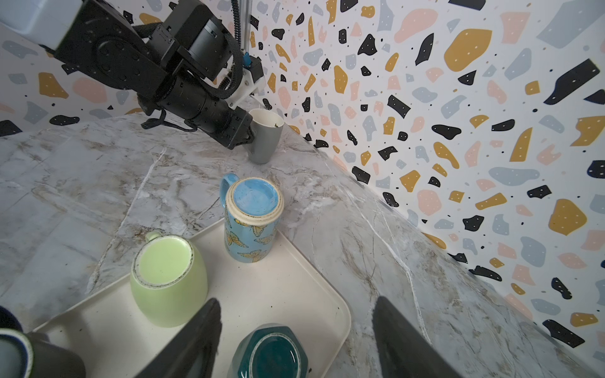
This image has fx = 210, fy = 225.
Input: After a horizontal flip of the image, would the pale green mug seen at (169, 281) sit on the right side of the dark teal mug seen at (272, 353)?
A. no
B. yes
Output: B
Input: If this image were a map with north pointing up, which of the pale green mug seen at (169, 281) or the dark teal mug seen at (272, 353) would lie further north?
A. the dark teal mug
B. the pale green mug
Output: B
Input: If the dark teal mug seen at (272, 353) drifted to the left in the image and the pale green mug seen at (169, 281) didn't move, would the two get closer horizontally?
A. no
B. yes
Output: B
